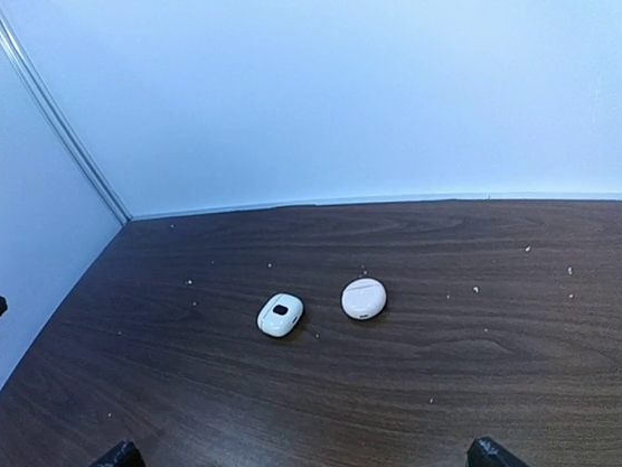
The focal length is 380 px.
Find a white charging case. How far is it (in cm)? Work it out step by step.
Pixel: (283, 310)
Opposite edges: (266, 333), (293, 297)
Apparent span = √((293 - 266)² + (333 - 297)²) = 45 px
Real span ≈ 5.2 cm
Depth = focal length · real span / apparent span = 380 · 5.2 / 45 = 43.9 cm
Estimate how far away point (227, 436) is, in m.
0.361
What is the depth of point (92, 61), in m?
0.564
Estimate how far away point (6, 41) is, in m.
0.555
